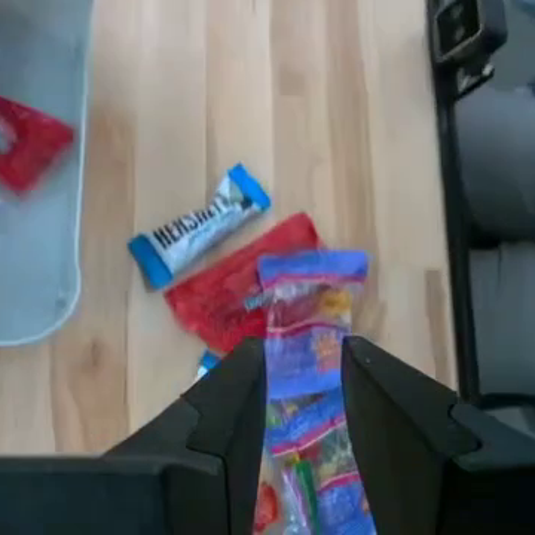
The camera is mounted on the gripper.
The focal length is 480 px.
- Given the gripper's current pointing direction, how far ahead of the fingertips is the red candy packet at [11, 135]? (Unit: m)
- It's 0.164m.
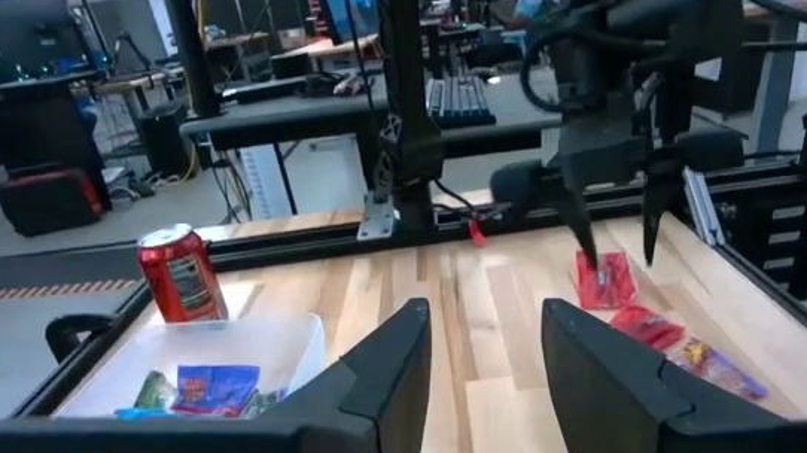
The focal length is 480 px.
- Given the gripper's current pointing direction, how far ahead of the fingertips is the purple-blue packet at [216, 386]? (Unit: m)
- It's 0.258m.
